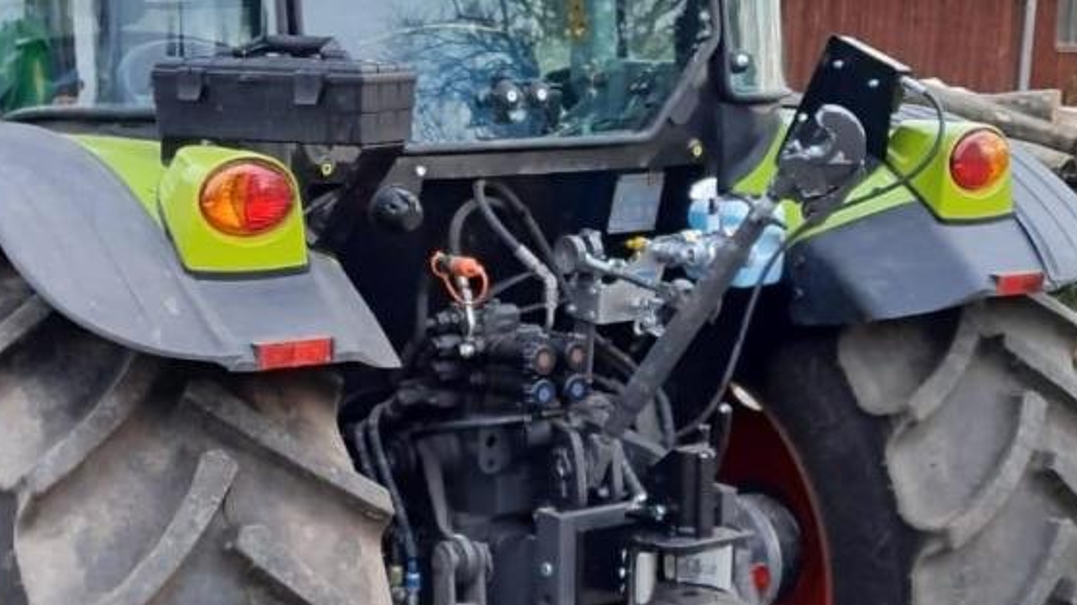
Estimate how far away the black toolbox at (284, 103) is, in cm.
239.1
